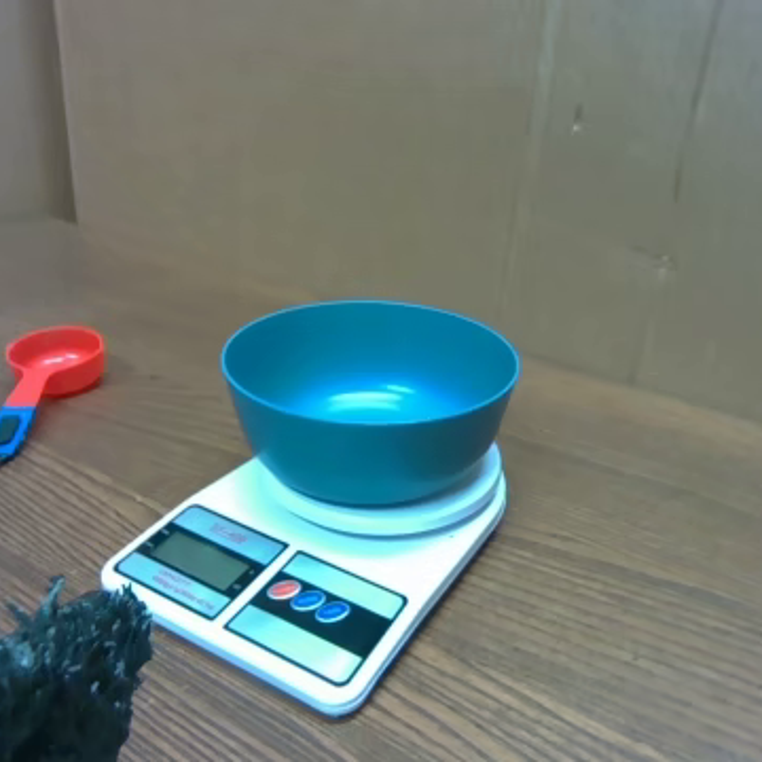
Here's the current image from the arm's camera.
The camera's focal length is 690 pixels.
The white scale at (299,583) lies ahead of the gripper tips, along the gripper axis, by 19.2 cm.
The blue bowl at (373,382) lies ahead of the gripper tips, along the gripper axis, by 35.6 cm.
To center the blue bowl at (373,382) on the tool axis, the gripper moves 7.8 cm left and 12.7 cm down.
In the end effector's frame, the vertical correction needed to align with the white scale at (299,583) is 16.0 cm down.
